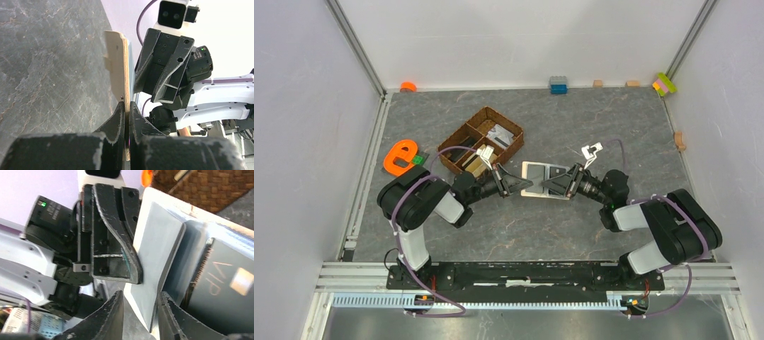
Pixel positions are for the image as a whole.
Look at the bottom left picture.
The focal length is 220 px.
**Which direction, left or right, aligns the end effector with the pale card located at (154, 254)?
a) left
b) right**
b

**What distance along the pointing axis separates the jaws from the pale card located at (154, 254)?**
1.1 in.

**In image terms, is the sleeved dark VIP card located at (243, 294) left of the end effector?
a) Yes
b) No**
b

